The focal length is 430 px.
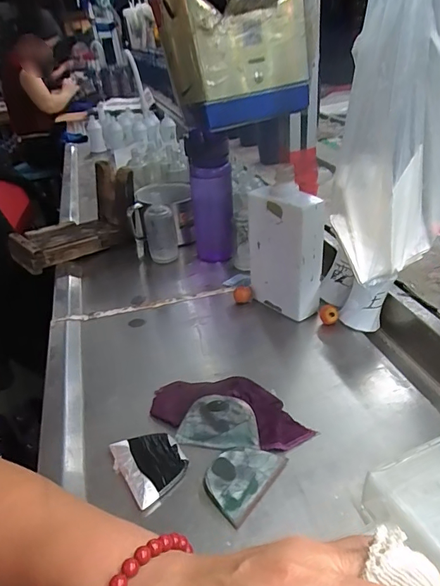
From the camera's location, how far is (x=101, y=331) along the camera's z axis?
646mm

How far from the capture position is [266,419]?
17.30 inches

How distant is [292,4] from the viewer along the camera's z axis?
506 millimetres

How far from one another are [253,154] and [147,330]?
0.93 m

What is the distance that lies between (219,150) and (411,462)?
0.54 meters

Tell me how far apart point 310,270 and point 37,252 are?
49.4 cm

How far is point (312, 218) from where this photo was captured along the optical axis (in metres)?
0.56

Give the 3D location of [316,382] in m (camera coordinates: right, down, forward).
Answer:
(0.119, 0.110, 0.516)

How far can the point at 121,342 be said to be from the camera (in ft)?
2.03

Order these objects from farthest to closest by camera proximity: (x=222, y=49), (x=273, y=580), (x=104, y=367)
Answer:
(x=104, y=367), (x=222, y=49), (x=273, y=580)

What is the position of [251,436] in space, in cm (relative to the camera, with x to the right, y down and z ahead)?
(3.2, 14.7, 43.0)

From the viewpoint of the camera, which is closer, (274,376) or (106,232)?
(274,376)

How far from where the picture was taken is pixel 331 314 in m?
0.60

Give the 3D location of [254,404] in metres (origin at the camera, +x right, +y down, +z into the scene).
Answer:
(0.037, 0.121, 0.456)

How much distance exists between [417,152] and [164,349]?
380 millimetres

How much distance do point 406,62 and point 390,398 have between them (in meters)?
0.33

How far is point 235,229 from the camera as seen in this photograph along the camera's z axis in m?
0.78

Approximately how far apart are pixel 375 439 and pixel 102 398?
317 millimetres

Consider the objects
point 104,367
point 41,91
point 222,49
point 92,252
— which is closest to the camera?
point 222,49

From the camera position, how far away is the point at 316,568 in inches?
5.99

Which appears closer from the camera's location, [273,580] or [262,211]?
[273,580]

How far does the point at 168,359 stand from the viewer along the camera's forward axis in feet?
1.86

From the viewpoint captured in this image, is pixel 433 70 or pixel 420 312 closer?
pixel 433 70
